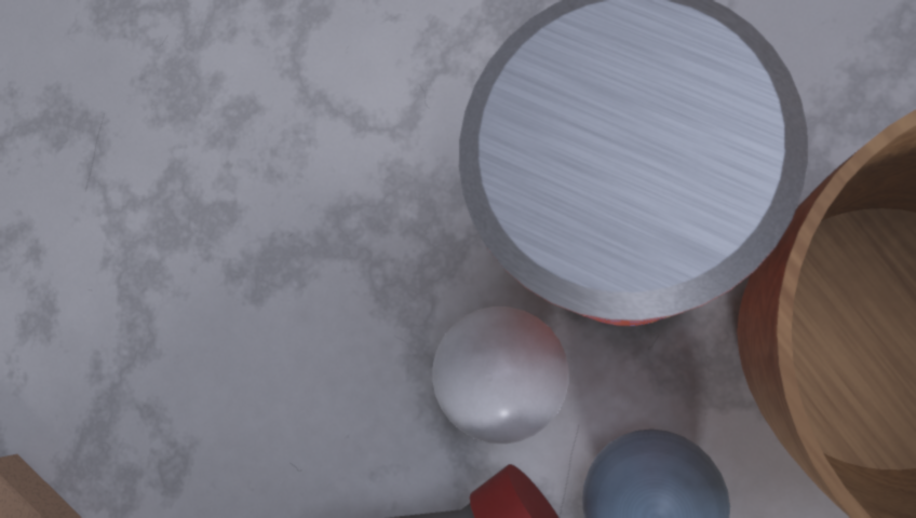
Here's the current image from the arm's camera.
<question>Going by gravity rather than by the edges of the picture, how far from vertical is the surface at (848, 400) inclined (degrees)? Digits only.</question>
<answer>90</answer>
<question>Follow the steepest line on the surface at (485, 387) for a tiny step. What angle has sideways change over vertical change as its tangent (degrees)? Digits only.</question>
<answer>81</answer>
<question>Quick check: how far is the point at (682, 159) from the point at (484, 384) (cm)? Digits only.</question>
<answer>11.2</answer>
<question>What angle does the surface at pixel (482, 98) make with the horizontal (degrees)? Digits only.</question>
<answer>44</answer>
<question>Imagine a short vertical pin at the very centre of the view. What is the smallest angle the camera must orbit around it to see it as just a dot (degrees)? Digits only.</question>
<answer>13</answer>
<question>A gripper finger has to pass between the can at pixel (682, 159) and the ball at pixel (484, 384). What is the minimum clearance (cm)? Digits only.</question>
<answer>0.9</answer>
